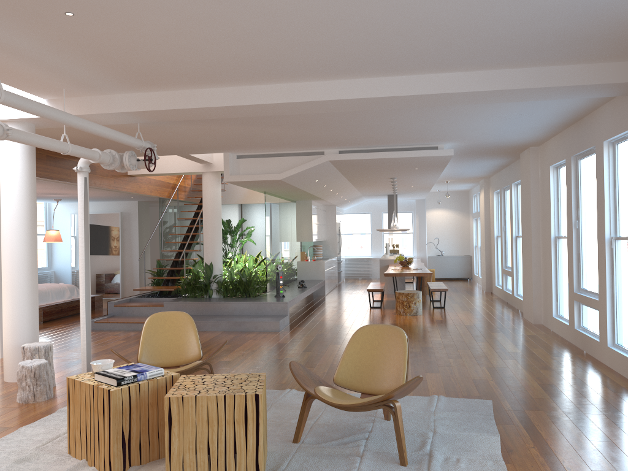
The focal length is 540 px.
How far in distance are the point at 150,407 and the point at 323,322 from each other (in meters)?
5.55

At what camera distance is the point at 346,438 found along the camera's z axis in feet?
12.2

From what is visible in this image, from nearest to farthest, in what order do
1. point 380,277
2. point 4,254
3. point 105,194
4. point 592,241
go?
point 4,254
point 592,241
point 105,194
point 380,277

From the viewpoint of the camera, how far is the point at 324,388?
3641 millimetres

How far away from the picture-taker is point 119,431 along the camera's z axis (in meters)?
3.24

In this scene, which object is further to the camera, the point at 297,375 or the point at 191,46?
the point at 191,46

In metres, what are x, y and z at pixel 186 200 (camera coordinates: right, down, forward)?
(-2.90, -0.80, 12.41)

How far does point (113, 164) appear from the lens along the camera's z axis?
18.7 ft

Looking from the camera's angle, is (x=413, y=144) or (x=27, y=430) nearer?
(x=27, y=430)

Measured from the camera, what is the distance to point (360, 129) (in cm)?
665

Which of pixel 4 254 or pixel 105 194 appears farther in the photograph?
pixel 105 194

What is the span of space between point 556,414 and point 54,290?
9045 mm

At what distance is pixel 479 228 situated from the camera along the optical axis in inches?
589

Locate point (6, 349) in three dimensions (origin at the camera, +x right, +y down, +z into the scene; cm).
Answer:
(-310, 115, 548)

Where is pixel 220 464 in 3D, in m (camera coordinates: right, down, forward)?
(-0.53, 1.29, 3.07)

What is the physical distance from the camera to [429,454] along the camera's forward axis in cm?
345

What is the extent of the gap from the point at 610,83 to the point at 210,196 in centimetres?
662

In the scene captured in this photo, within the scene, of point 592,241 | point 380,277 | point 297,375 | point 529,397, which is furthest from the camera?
point 380,277

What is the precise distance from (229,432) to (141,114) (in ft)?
11.2

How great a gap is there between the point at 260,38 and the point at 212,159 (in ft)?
19.0

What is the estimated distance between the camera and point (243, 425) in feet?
10.1

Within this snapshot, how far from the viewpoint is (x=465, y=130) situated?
6.89 meters

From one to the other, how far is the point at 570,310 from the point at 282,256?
20.0ft
